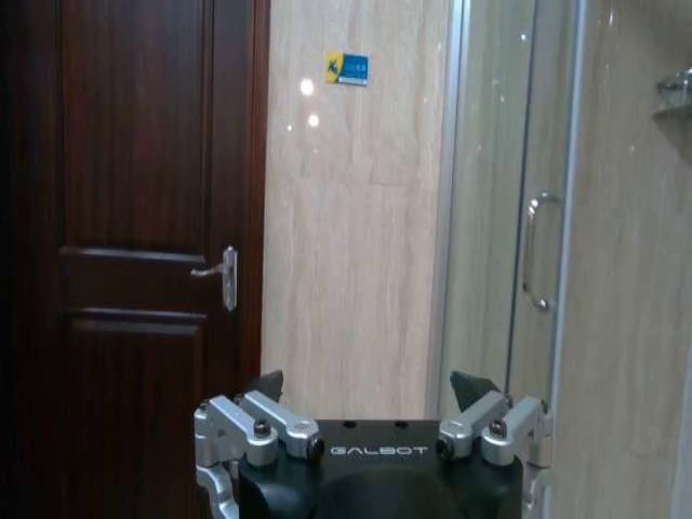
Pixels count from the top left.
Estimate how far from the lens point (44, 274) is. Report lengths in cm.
99.3 cm.
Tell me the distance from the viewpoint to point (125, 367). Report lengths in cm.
103.7 cm.
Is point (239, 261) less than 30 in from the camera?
No.
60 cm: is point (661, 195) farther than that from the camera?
Yes.
